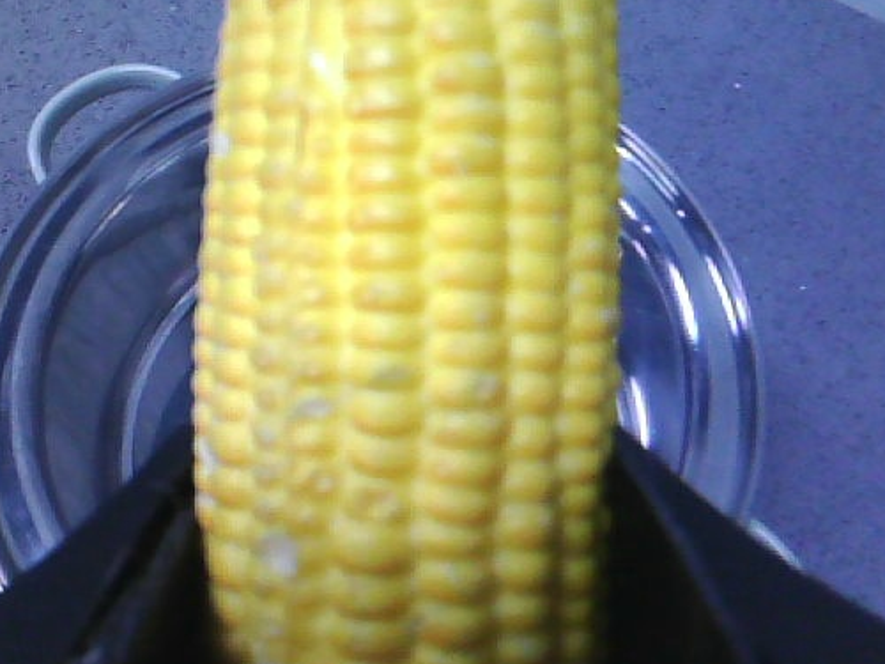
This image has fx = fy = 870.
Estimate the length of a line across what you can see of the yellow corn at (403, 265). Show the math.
Physical size ≈ 4.4 cm
Edge pixels: (200, 265), (618, 265)
Size in pixels = 618 − 200 = 418 px
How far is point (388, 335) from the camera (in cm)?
8.0
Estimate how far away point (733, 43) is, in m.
0.513
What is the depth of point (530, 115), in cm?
8.5
